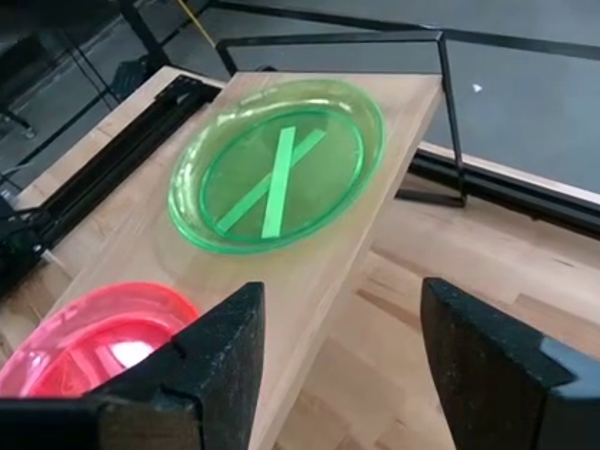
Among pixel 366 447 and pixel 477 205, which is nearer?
pixel 366 447

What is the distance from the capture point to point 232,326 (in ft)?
0.259

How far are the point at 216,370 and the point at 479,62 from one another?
2057 millimetres

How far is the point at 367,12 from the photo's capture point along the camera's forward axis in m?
2.408

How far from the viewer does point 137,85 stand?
2.717 metres

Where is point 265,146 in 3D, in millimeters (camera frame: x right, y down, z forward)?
(-26, -59, 347)

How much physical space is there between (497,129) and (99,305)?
5.253 feet

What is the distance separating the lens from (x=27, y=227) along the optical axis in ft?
2.014

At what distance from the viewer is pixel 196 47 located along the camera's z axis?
2856 millimetres

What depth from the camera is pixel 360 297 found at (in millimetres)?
415

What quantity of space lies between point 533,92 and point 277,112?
1.603m

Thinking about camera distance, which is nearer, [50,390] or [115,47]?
[50,390]

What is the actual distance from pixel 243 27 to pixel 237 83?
8.610 feet

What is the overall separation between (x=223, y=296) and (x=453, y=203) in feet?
0.842

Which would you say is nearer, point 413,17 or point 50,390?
point 50,390

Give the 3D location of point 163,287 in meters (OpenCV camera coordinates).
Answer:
(-0.084, 0.039, 0.286)

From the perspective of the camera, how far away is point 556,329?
341 mm

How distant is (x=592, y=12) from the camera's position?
1.804 m

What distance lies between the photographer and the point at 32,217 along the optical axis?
2.081 feet

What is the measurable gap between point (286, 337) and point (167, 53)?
306.3 cm

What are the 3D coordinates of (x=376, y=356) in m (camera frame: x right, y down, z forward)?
(0.062, 0.107, 0.377)

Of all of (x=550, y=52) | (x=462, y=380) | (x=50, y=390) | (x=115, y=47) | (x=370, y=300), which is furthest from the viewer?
(x=115, y=47)

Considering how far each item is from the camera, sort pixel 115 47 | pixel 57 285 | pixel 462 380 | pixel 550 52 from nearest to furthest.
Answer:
pixel 462 380, pixel 57 285, pixel 550 52, pixel 115 47
